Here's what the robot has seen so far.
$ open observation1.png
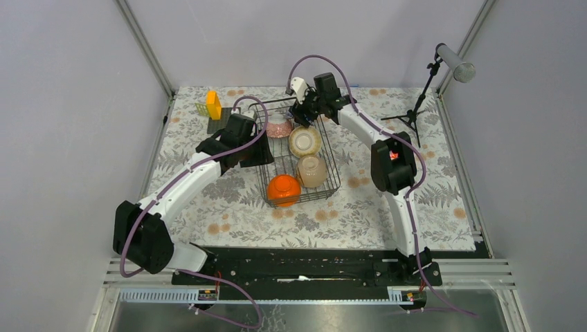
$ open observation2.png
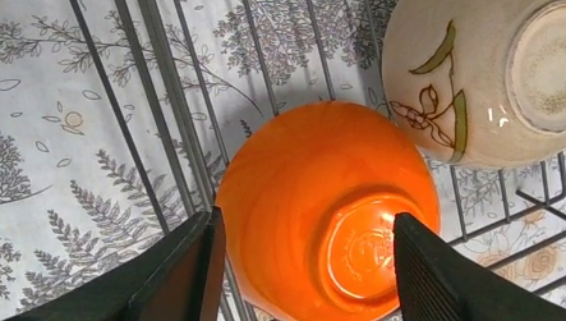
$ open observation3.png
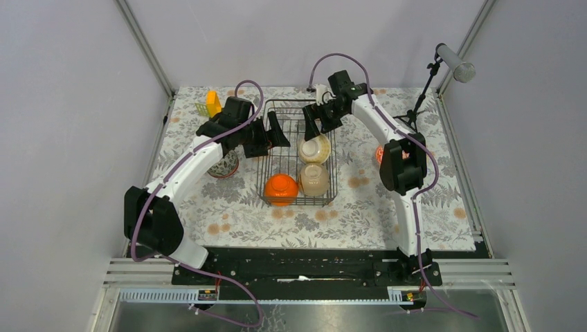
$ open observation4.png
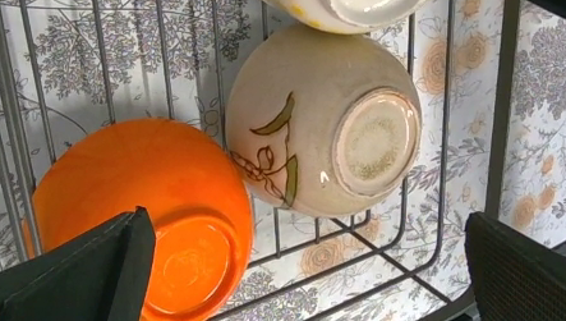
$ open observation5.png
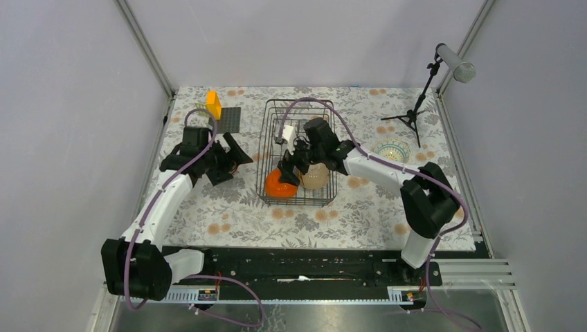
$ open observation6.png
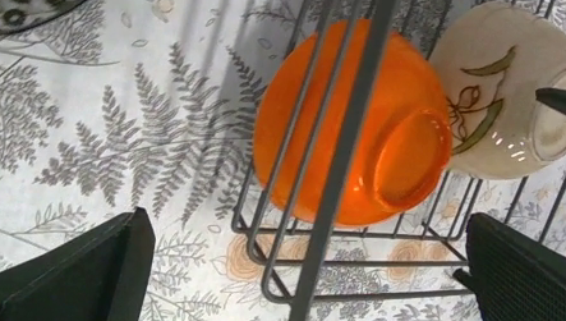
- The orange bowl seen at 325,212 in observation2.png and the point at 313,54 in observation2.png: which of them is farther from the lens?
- The point at 313,54 in observation2.png.
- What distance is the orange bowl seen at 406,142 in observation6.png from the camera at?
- Roughly 0.264 m.
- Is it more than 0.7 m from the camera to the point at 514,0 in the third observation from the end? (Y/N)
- N.
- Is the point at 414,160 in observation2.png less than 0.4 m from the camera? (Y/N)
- Y.
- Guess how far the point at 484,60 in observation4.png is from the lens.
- Roughly 0.453 m.
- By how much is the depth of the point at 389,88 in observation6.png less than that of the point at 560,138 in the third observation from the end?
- 0.304 m.
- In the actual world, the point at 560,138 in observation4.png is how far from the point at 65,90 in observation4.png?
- Roughly 0.485 m.
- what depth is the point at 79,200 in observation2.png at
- Roughly 0.275 m.
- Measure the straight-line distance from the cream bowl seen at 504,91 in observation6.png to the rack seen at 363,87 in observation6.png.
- Roughly 0.145 m.
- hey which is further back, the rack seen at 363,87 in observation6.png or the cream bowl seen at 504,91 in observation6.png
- The cream bowl.
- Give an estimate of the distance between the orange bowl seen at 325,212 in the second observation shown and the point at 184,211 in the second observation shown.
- Roughly 0.095 m.
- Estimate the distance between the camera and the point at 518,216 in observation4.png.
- Roughly 0.553 m.
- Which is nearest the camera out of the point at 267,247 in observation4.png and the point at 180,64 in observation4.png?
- The point at 180,64 in observation4.png.
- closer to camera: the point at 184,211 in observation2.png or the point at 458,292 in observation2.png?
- The point at 458,292 in observation2.png.
